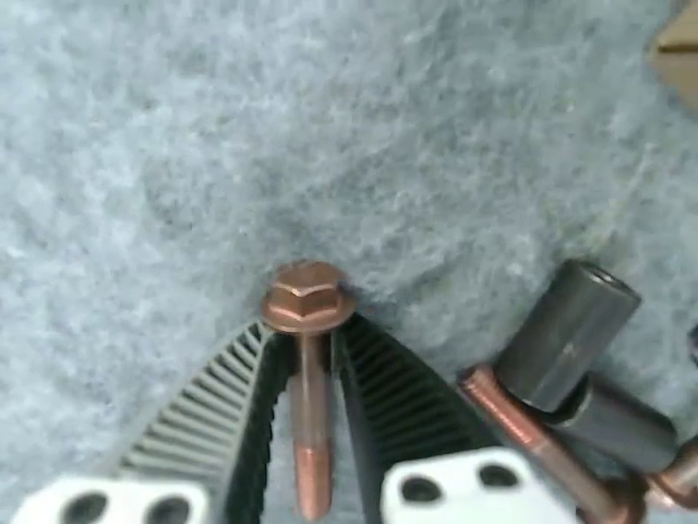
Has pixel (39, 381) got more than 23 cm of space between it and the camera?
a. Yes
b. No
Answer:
b
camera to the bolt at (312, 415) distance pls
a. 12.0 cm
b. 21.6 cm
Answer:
a
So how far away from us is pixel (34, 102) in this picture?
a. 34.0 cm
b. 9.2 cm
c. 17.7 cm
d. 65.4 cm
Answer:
b
